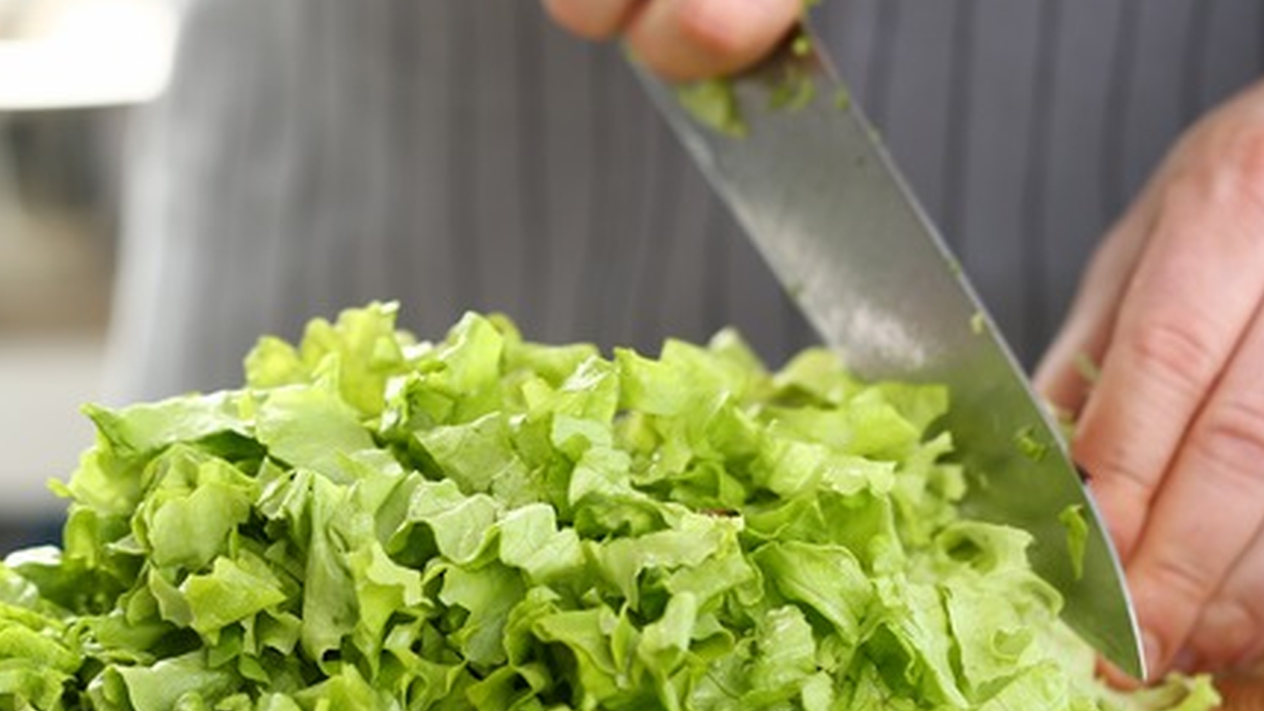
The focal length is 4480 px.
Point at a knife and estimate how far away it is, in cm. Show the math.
Position in the image: (898, 309)
Opposite edges: (733, 80), (1144, 674)
Size in the image = √((1144 - 733)² + (674 - 80)²) = 722 px
Actual size ≈ 16.6 cm
Distance from the camera = focal length × actual size / size in the image = 4480 × 16.6 / 722 = 103.0 cm
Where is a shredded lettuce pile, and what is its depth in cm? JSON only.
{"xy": [495, 671], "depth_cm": 89.9}
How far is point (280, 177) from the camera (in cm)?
135.1
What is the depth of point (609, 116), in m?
1.263
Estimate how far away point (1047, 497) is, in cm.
98.4
